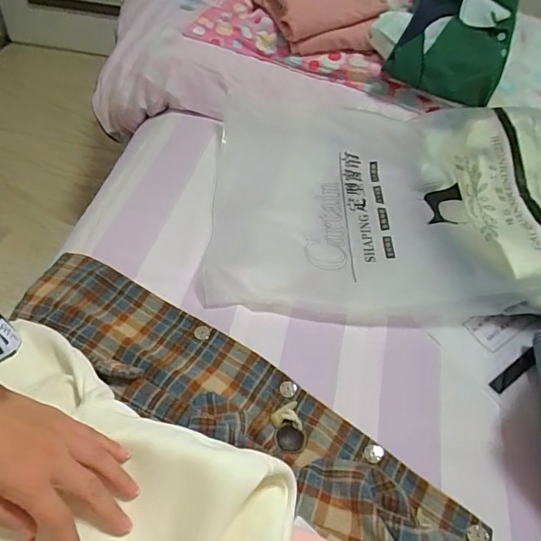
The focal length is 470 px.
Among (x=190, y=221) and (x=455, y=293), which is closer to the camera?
(x=455, y=293)

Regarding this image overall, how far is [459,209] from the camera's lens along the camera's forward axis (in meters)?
0.776

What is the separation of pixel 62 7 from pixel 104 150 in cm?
83.9

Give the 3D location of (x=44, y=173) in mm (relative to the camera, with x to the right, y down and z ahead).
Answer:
(-756, -324, 1545)

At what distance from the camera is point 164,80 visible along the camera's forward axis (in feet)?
3.076

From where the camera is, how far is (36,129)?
5.597 ft

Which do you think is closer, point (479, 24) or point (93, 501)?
point (93, 501)

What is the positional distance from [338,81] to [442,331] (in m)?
0.545

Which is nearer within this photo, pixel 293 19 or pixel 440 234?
pixel 440 234

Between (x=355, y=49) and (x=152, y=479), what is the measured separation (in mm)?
867

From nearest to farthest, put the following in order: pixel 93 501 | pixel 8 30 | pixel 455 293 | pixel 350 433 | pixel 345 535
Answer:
pixel 93 501
pixel 345 535
pixel 350 433
pixel 455 293
pixel 8 30

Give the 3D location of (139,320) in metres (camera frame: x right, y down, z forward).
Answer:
(-0.179, 0.069, 0.631)

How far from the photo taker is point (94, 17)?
1.895 metres

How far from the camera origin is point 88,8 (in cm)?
190.5

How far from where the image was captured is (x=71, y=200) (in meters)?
1.495

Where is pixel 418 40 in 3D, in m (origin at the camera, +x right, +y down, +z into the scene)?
(0.270, -0.418, 0.869)

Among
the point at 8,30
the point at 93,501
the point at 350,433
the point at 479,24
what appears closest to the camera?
the point at 93,501

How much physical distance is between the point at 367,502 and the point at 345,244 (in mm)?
406

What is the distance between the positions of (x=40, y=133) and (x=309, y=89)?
3.917ft

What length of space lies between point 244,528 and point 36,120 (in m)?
1.771

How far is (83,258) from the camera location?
68.5 cm

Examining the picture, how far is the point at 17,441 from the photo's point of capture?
33.1 centimetres

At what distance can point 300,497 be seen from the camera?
462 millimetres
